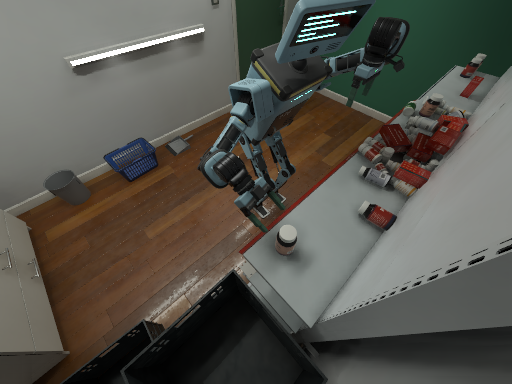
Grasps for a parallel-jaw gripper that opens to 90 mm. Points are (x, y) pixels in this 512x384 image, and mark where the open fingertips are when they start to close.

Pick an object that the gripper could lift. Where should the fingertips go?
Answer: [[274, 234], [298, 242]]

